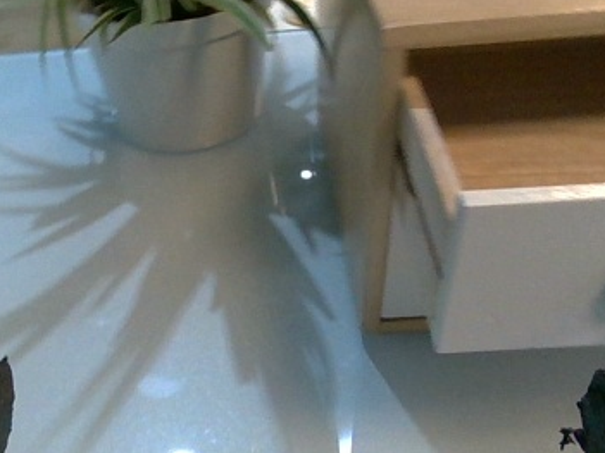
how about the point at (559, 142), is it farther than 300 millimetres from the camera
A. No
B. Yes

B

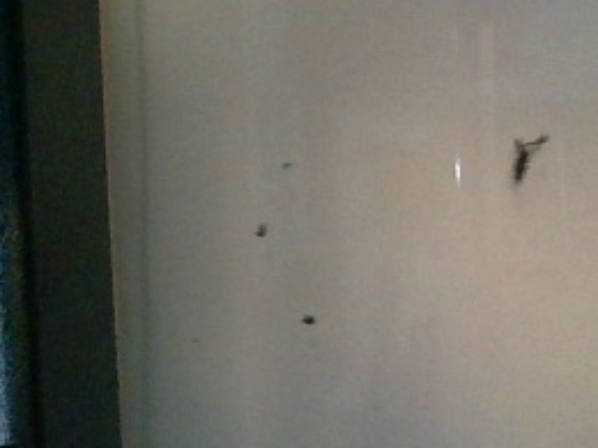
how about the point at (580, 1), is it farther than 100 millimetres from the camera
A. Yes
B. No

A

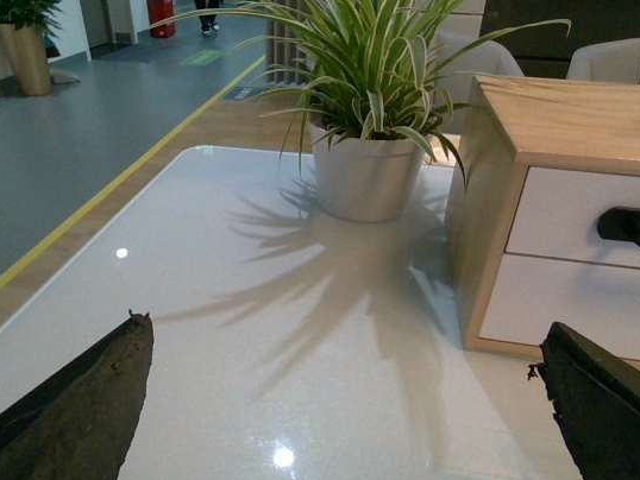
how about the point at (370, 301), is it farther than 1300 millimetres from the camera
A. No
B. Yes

A

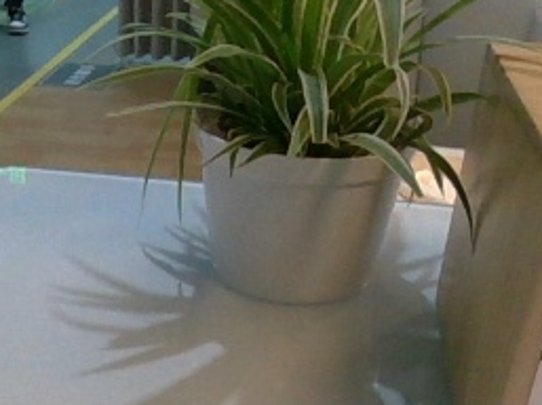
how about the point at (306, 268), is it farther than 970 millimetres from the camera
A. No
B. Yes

A

